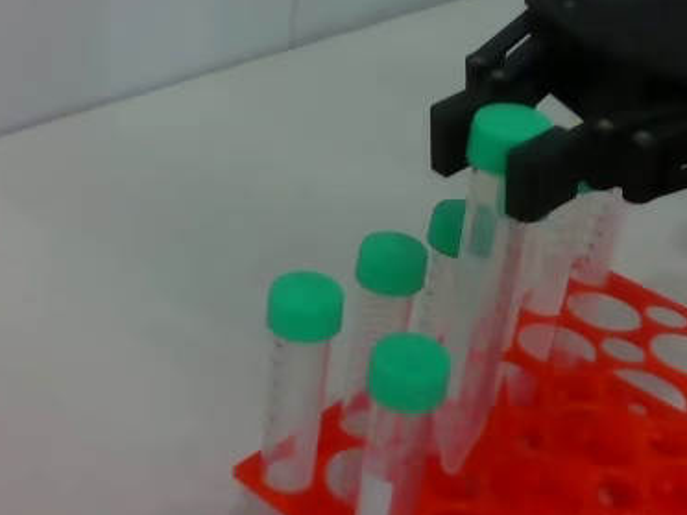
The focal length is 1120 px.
Input: Quick one: how much further out is the spot at (100,323) than the spot at (355,477) in cm?
Output: My estimate is 13.0 cm.
Input: The tube at pixel (486,292) — depth in cm?
Output: Around 32.5 cm.
Input: I want to know how far the tube at pixel (486,292) is from the spot at (599,493). (Unit: cm)
Output: approx 8.7 cm
Input: Camera distance of the spot at (660,486) in cm?
Output: Maybe 37.1 cm.
Input: The spot at (325,264) is how far from the spot at (660,486) in cm?
Output: They're about 22.4 cm apart.
Input: Compute the norm of the vector from the spot at (429,74) to the spot at (355,477). (Unit: cm)
Output: It's about 48.2 cm.
Input: Checking: how far is the spot at (100,323) from the spot at (213,170) in cm?
Output: 15.9 cm or so.
